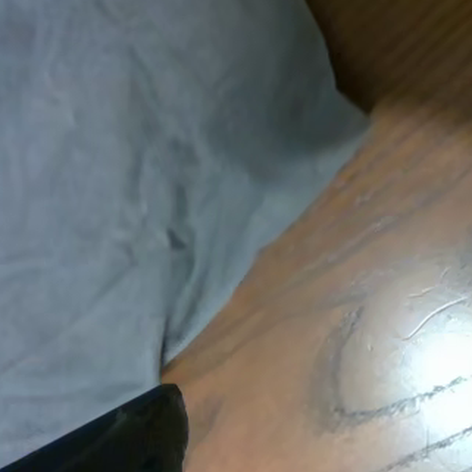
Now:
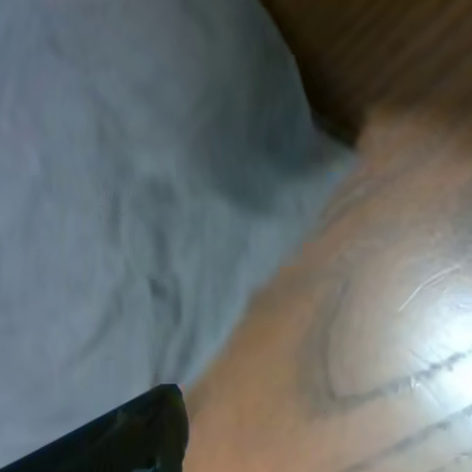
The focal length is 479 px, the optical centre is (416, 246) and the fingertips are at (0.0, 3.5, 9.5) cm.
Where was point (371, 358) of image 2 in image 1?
[379, 377]
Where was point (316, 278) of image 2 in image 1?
[333, 303]
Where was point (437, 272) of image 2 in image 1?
[445, 302]
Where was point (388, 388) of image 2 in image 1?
[394, 407]
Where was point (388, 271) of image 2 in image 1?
[400, 298]
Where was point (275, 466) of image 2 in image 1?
out of view
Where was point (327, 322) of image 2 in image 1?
[340, 343]
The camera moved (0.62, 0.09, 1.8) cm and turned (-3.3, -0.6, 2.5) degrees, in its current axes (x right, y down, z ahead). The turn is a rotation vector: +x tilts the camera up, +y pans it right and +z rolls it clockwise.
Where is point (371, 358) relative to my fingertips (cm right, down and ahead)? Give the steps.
In image 1: (379, 377)
Lens distortion: small
With the camera's turn undone = (379, 377) rotated by (3.3, 0.6, -2.5) degrees = (390, 349)
Parallax in x = 390 - 371 = 19 px
Pixels from centre = 390 - 416 = -26 px
Depth = (focal length * move right - pixels from centre * move ahead) / parallax = (479 * 0.62 - (-26) * 1.8) / 19 = (296.98 - (-46.8)) / 19 = 343.78 / 19 = 18.1 cm
Right of the camera = (x - centre x) * depth / focal length = (371 - 416) * 18.1 / 479 = -1.7 cm
Down from the camera = (y - centre y) * depth / focal length = (358 - 246) * 18.1 / 479 = 4.2 cm
Offset = (right, down, depth) - fingertips = (-1.7, 4.2, 18.1) - (0.0, 3.5, 9.5) = (-1.7, 0.7, 8.6) cm
Would closing now pinch that exact spot? no
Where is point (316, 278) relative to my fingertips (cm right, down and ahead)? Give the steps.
In image 1: (333, 303)
Lens distortion: small
With the camera's turn undone = (333, 303) rotated by (3.3, 0.6, -2.5) degrees = (341, 279)
Parallax in x = 341 - 316 = 25 px
Pixels from centre = 341 - 416 = -75 px
Depth = (focal length * move right - pixels from centre * move ahead) / parallax = (479 * 0.62 - (-75) * 1.8) / 25 = (296.98 - (-135)) / 25 = 431.98 / 25 = 17.3 cm
Right of the camera = (x - centre x) * depth / focal length = (316 - 416) * 17.3 / 479 = -3.6 cm
Down from the camera = (y - centre y) * depth / focal length = (278 - 246) * 17.3 / 479 = 1.2 cm
Offset = (right, down, depth) - fingertips = (-3.6, 1.2, 17.3) - (0.0, 3.5, 9.5) = (-3.6, -2.3, 7.8) cm
Would closing now pinch that exact spot? no
